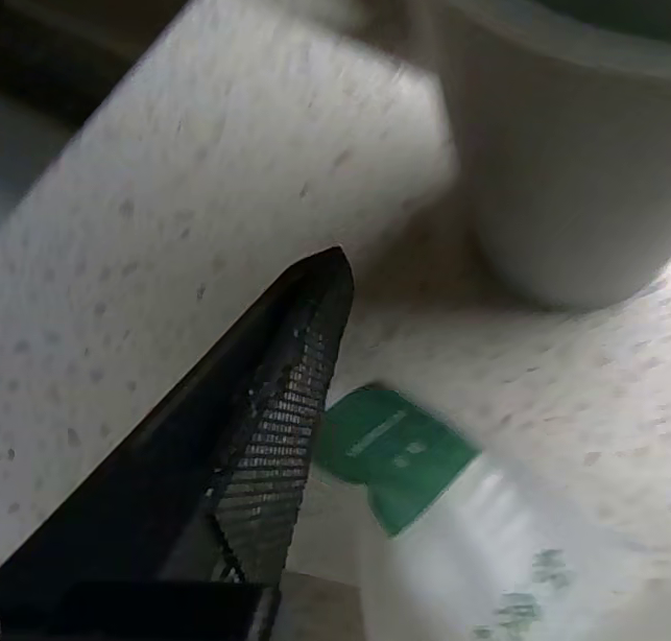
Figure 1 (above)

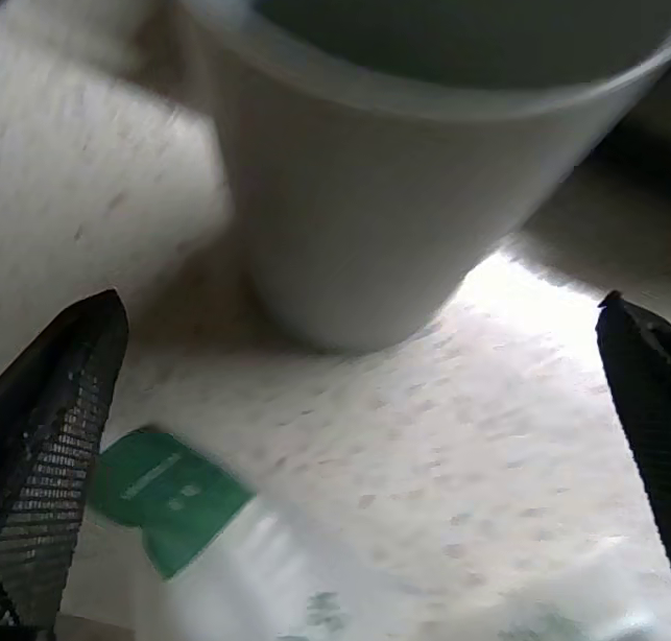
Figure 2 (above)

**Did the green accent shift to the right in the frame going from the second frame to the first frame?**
yes

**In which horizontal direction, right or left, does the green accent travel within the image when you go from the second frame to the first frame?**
right

